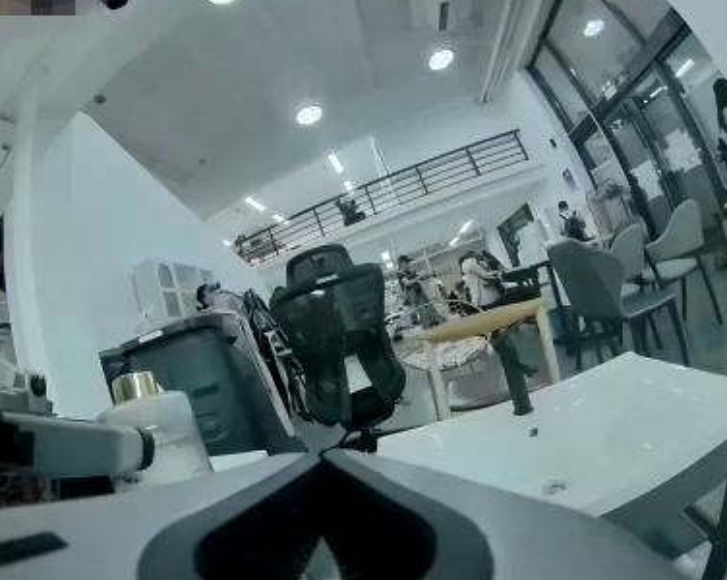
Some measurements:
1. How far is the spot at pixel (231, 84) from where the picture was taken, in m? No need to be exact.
4.12 m.
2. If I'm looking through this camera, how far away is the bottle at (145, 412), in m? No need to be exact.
0.13 m.
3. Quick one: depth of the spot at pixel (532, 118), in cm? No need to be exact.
506 cm.
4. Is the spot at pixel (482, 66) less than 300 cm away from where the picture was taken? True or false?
False.
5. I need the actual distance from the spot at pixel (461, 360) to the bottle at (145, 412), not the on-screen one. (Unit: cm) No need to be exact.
131 cm.
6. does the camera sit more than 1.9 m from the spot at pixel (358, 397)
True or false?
False.
